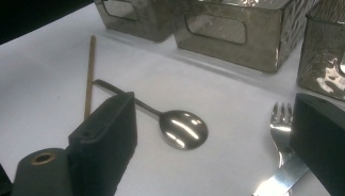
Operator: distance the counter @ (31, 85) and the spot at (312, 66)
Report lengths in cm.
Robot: 36.0 cm
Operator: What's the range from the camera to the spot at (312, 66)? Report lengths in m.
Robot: 0.200 m
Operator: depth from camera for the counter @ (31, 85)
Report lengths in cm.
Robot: 34.7 cm
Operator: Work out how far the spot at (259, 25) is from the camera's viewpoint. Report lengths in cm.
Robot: 21.9 cm
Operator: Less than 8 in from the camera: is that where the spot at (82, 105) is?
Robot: no
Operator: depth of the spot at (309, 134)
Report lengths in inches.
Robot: 3.4 in
